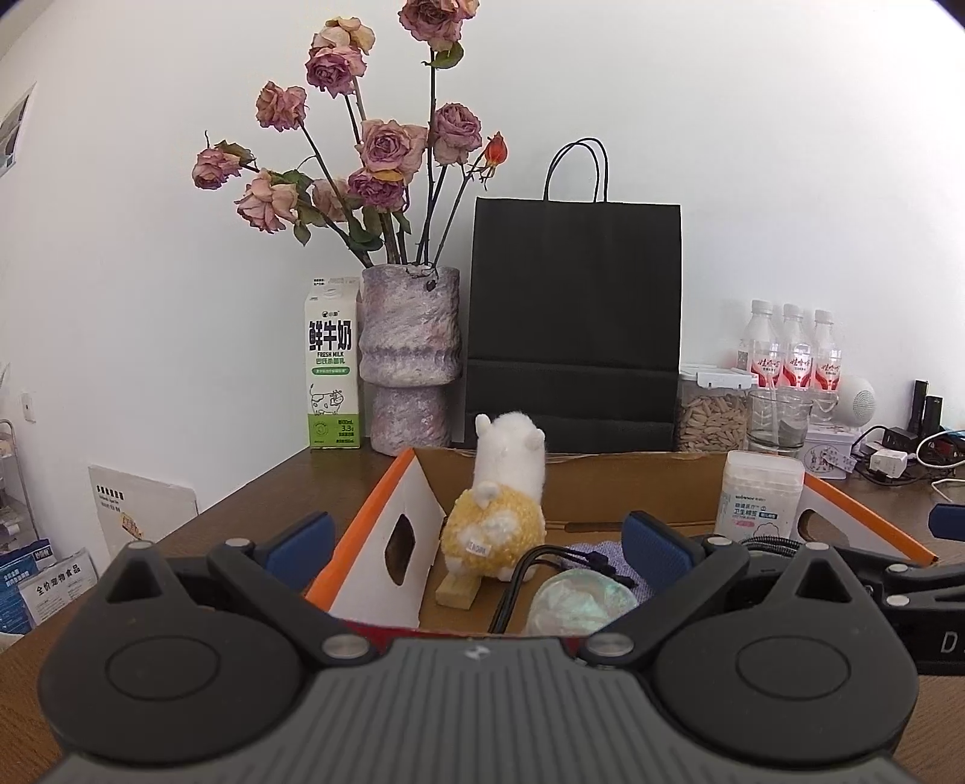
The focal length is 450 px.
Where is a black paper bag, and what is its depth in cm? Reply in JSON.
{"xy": [574, 298], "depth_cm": 50.3}
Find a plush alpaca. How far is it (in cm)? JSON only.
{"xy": [497, 521], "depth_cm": 23.4}
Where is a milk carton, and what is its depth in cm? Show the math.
Position in the image: (333, 298)
Edge pixels: (331, 278), (333, 447)
Size in pixels = sqrt((333 - 331)^2 + (447 - 278)^2) = 169 px
Real size ≈ 23.0 cm
Depth = focal length * real size / size in pixels = 450 * 23.0 / 169 = 61.2 cm
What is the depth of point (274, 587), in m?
0.073
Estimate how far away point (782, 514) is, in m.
0.270
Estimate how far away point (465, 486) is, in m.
0.371
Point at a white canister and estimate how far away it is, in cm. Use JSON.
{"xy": [762, 485], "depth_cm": 27.7}
